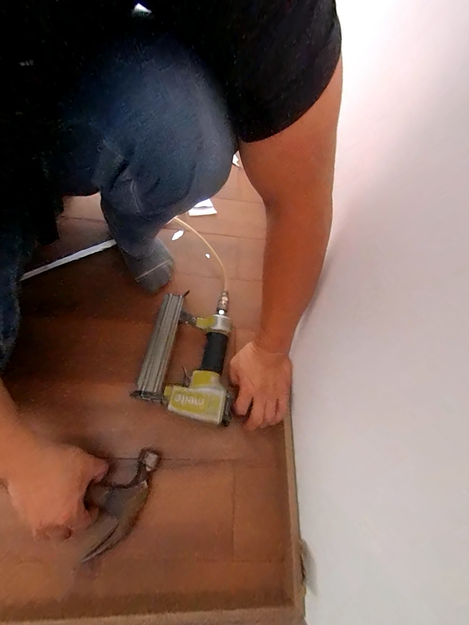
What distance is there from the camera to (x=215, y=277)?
0.638 metres

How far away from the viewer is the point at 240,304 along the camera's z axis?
66.4 cm

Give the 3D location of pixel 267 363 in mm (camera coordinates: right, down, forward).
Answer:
(57, 88, 478)

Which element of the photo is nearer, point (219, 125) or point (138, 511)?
point (219, 125)

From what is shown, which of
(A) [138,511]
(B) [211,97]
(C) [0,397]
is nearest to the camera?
(B) [211,97]

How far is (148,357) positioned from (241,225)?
17.72 inches

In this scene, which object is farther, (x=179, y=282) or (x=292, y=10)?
(x=179, y=282)

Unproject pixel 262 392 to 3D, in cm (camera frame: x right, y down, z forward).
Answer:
(4.7, 13.5, 46.9)

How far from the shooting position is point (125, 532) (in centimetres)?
42.1

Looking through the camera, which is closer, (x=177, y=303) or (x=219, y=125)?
(x=219, y=125)

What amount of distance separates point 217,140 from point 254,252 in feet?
1.268

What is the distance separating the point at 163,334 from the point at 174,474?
24.6cm

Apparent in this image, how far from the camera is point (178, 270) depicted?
645mm

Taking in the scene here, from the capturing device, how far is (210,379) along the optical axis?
0.494m

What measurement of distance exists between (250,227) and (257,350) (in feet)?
1.356

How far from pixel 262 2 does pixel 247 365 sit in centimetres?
42.5

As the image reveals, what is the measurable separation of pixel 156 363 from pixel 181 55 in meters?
0.428

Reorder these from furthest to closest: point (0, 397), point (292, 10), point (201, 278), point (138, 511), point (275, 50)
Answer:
point (201, 278) → point (138, 511) → point (0, 397) → point (275, 50) → point (292, 10)

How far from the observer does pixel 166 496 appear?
46.1 cm

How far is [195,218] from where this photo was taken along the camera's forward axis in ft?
2.414

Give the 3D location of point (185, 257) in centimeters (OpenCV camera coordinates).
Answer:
(-11.7, -13.2, 66.6)

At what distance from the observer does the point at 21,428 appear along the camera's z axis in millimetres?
361

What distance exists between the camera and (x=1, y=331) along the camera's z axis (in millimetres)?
433
